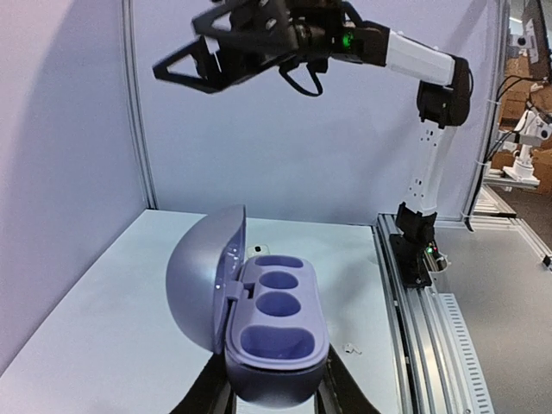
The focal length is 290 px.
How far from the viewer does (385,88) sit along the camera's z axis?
2.224 ft

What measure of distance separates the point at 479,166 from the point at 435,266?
0.343m

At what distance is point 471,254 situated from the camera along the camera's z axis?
0.658m

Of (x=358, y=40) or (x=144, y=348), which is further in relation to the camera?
(x=144, y=348)

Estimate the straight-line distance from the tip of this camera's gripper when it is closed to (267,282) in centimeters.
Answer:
2.6

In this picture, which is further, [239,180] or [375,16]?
[239,180]

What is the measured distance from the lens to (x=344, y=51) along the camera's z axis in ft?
1.040

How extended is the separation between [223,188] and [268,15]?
27.35 inches

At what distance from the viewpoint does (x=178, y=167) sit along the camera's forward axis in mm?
874

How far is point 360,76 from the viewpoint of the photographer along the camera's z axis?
675 mm

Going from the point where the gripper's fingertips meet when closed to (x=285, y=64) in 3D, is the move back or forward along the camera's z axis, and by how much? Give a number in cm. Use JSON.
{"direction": "forward", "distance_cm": 20.1}

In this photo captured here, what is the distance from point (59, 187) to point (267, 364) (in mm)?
679

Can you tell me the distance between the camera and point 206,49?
0.289 meters

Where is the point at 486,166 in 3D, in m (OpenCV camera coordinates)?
(0.621, -0.106, 0.699)

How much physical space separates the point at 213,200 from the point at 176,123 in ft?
0.863

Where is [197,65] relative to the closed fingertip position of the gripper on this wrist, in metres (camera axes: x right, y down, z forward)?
(-0.084, -0.205, 0.200)

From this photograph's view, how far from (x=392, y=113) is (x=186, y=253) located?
750 millimetres

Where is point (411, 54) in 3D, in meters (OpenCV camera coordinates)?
(0.198, -0.213, 0.353)

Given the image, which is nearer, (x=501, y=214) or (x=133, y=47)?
(x=133, y=47)

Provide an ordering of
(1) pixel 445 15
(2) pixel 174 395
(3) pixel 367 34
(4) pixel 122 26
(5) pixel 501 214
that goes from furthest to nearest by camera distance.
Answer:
(5) pixel 501 214 > (4) pixel 122 26 > (1) pixel 445 15 > (2) pixel 174 395 > (3) pixel 367 34

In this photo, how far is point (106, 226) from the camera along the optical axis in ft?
2.360

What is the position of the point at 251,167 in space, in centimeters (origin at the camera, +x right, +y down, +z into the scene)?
(-6.3, -10.1, 83.7)

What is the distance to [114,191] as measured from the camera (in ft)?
2.460

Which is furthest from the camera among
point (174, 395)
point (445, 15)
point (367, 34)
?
point (445, 15)

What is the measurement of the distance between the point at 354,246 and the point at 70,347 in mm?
686

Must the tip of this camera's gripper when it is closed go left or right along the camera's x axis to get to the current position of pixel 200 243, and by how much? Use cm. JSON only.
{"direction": "left", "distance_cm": 2.2}

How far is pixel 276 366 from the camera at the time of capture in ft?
0.203
